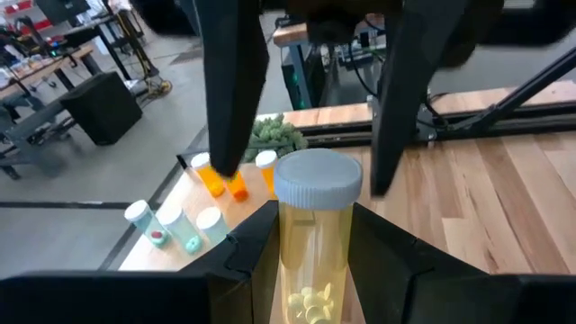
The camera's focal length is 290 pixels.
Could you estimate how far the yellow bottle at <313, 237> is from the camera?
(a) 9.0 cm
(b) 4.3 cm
a

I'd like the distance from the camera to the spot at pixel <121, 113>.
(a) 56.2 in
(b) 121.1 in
b

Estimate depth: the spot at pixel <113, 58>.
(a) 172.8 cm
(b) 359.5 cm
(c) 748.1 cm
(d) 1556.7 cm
b

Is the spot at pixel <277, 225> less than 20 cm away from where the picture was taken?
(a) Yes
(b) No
a

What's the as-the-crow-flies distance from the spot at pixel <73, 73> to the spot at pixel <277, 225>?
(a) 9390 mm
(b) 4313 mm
b

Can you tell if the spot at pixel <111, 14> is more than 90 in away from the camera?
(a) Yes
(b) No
a

